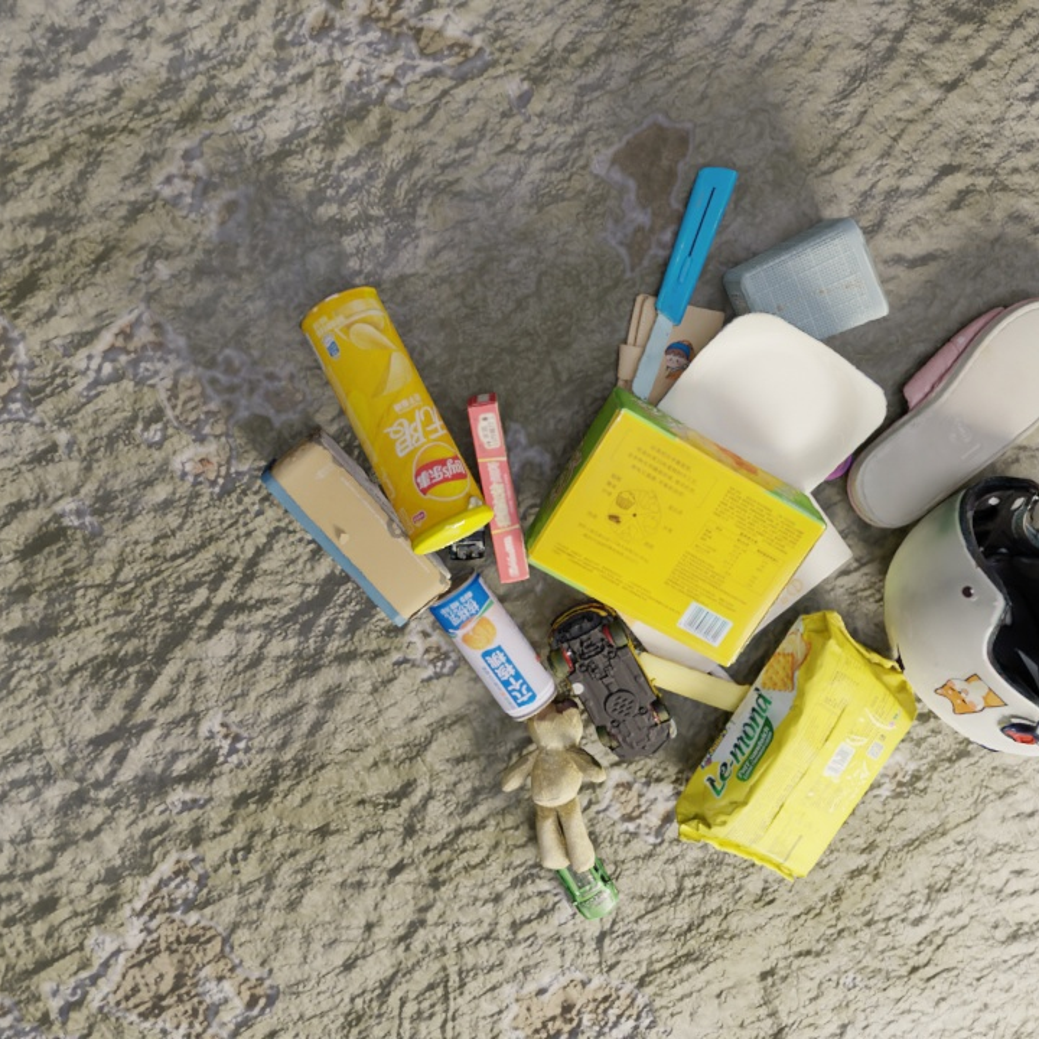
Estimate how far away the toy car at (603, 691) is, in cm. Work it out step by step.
Opposite edges: (572, 606), (643, 758)
True span across the line of sight: about 14.7 cm
Apparent span = sqrt((643 - 572)^2 + (758 - 606)^2) = 168 px
Focal length: about 1320 px
Distance from the camera = focal length * true span / apparent span = 1320 * 14.7 / 168 = 115.5 cm
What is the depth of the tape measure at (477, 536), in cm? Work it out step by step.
Opposite edges: (473, 494), (465, 562)
True span across the line of sight: about 5.8 cm
Apparent span = sqrt((473 - 465)^2 + (562 - 494)^2) = 68 px
Distance from the camera = focal length * true span / apparent span = 1320 * 5.8 / 68 = 112.6 cm
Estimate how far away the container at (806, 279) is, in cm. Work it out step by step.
Opposite edges: (734, 314), (873, 262)
True span across the line of sight: about 12.9 cm
Apparent span = sqrt((873 - 734)^2 + (314 - 262)^2) = 148 px
Distance from the camera = focal length * true span / apparent span = 1320 * 12.9 / 148 = 115.1 cm
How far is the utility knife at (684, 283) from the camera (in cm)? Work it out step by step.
Opposite edges: (720, 167), (638, 396)
True span across the line of sight: about 21.1 cm
Apparent span = sqrt((720 - 638)^2 + (396 - 167)^2) = 243 px
Distance from the camera = focal length * true span / apparent span = 1320 * 21.1 / 243 = 114.6 cm
